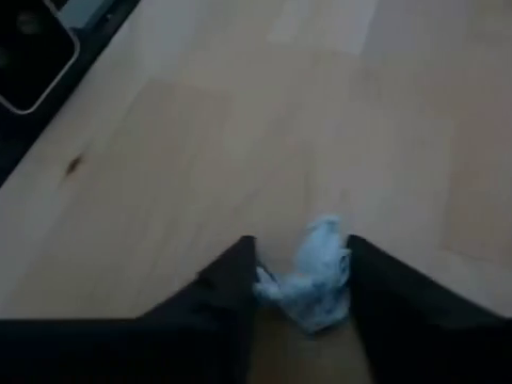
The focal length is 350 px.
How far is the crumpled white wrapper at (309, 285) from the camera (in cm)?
9.9
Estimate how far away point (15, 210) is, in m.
0.13
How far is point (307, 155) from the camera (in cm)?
12.6
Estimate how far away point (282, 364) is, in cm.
9.5
